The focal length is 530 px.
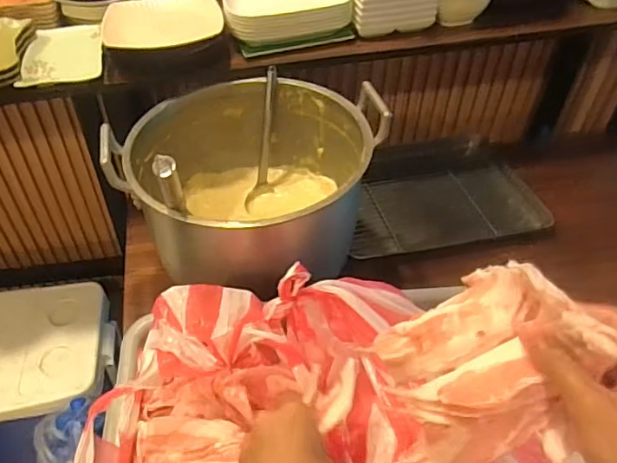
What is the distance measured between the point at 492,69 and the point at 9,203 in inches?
50.32

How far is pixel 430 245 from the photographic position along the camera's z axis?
41.27 inches

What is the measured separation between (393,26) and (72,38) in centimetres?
60.2

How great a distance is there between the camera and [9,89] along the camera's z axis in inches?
32.99

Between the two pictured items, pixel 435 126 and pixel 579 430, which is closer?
pixel 579 430

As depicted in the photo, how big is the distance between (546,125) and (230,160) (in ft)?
3.310

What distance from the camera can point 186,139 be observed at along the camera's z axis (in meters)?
0.990

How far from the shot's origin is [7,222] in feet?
2.892

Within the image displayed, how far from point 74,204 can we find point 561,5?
0.977 metres

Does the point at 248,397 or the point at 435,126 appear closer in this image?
the point at 248,397

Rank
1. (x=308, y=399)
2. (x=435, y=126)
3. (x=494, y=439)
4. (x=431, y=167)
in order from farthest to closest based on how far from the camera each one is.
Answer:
(x=435, y=126)
(x=431, y=167)
(x=308, y=399)
(x=494, y=439)

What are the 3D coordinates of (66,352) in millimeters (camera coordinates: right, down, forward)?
(-597, 297, 1243)

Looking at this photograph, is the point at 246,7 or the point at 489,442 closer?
the point at 489,442

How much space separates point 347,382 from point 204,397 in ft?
0.600

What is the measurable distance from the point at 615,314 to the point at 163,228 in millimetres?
590

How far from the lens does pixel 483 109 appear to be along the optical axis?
1.590 metres

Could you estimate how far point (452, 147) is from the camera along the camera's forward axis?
1222 mm

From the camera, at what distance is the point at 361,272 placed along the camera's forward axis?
97.0 centimetres

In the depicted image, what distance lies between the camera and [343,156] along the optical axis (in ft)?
3.102

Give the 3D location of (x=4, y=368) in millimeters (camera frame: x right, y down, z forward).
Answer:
(-721, 324, 1181)

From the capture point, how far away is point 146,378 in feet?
1.731

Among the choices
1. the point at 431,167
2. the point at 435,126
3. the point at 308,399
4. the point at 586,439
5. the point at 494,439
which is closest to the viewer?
the point at 586,439

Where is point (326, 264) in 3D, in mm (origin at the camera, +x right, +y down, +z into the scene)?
(24, 51, 858)
